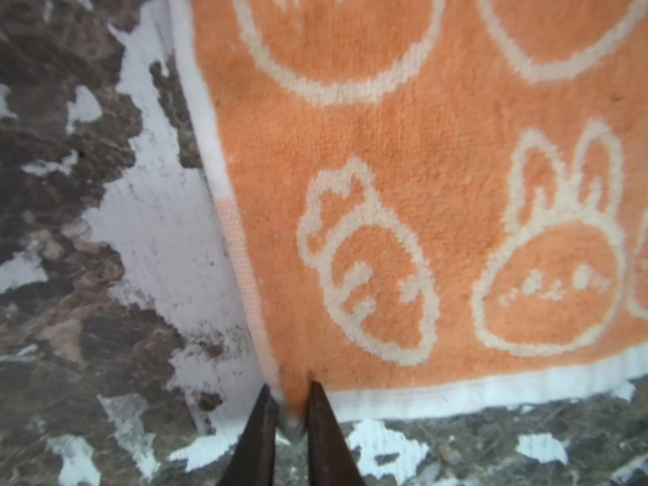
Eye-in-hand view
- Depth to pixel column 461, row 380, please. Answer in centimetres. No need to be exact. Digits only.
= 11
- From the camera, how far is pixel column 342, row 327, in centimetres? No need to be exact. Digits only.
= 9
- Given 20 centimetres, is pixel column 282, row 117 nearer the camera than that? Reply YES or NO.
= YES
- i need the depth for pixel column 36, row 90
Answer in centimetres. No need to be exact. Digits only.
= 6
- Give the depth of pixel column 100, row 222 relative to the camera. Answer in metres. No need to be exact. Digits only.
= 0.07
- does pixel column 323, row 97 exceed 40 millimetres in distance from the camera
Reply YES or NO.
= YES
